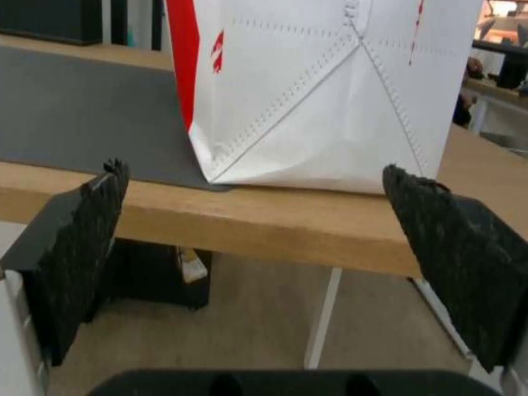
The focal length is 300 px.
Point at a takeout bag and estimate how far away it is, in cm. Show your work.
Pixel: (319, 57)
Edge pixels: (175, 70), (463, 70)
Span in pixels = 463 - 175 = 288 px
True span ~ 22.0 cm
Distance = focal length * true span / span in pixels = 300 * 22.0 / 288 = 22.9 cm
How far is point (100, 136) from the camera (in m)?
0.292
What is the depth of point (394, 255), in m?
0.206
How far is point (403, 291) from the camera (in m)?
1.496
